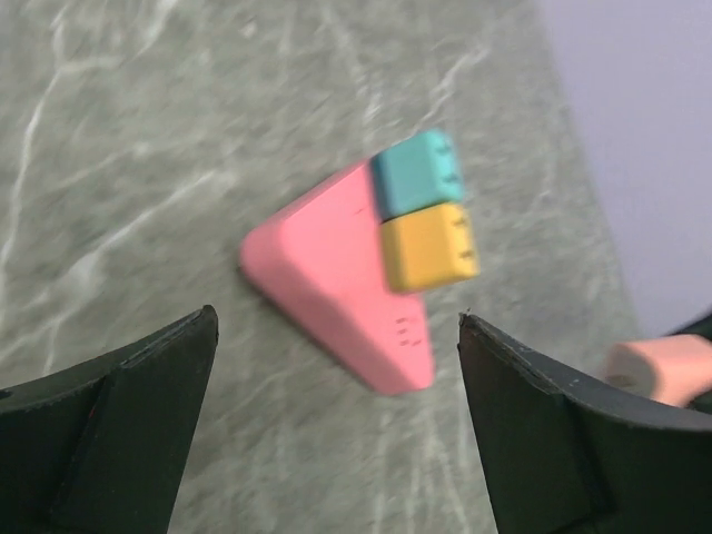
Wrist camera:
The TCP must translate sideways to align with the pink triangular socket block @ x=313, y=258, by 1.4 cm to the left.
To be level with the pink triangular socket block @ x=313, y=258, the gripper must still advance 4.9 cm.
